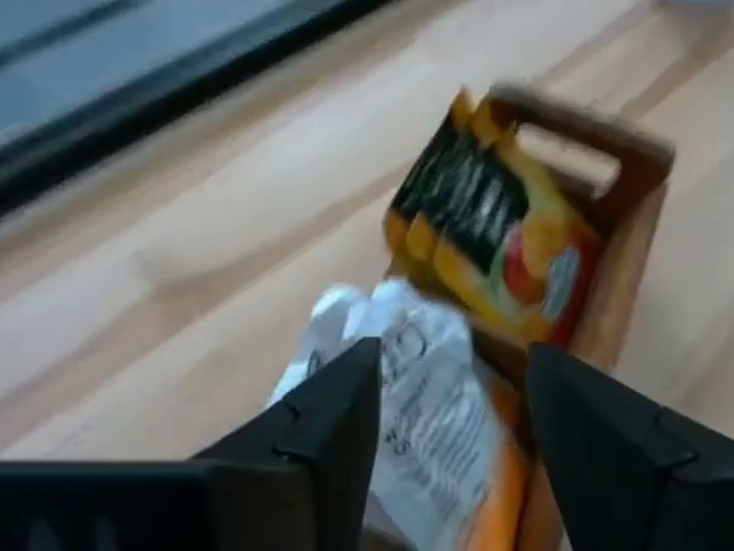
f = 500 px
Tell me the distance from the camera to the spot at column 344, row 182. Approximately 9.4 in.
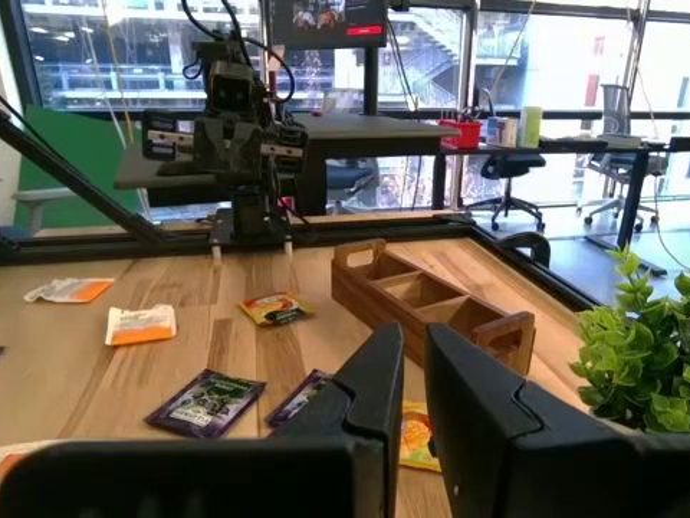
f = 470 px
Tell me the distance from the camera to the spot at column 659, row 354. Approximately 9.5 in.
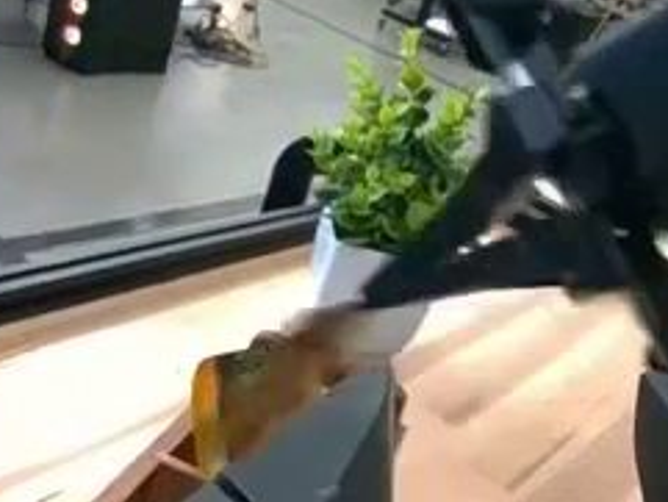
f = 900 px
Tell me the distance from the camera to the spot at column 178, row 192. Approximately 117.1 in.
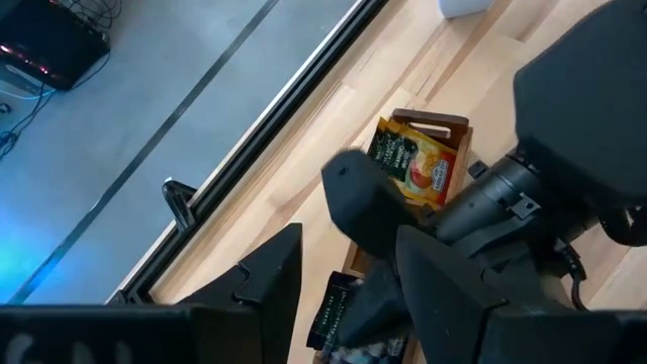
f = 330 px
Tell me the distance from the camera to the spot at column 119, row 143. Approximately 77.6 in.
